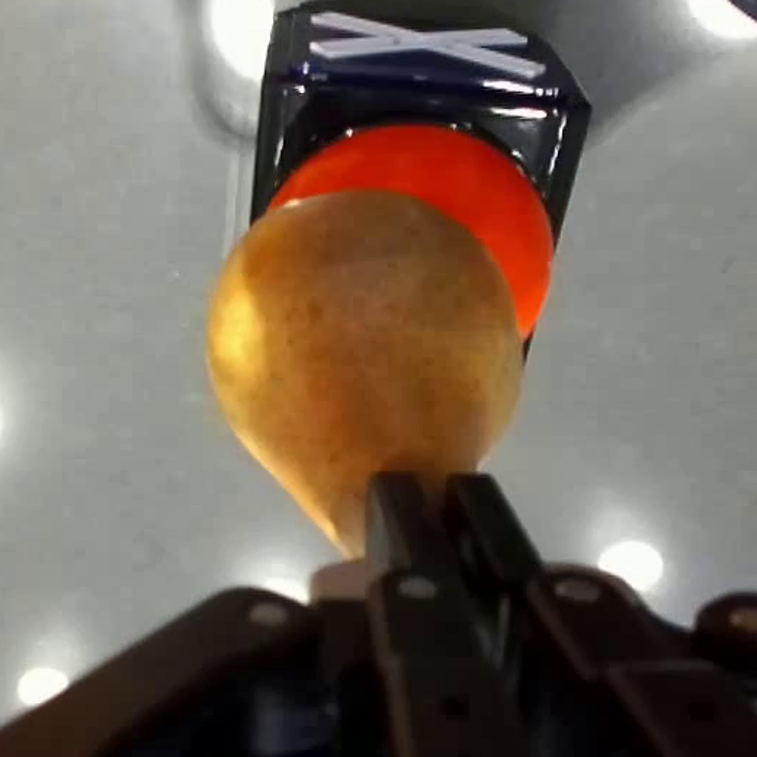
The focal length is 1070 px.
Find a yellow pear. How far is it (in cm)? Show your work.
Location: (361, 307)
Edges: (241, 439), (487, 252)
Span in pixels = √((487 - 241)² + (439 - 252)²) = 309 px
Actual span ≈ 5.7 cm
Depth = focal length · actual span / span in pixels = 1070 · 5.7 / 309 = 19.7 cm
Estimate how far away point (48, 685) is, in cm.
57.5
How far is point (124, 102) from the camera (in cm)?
38.8
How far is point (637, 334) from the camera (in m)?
0.426
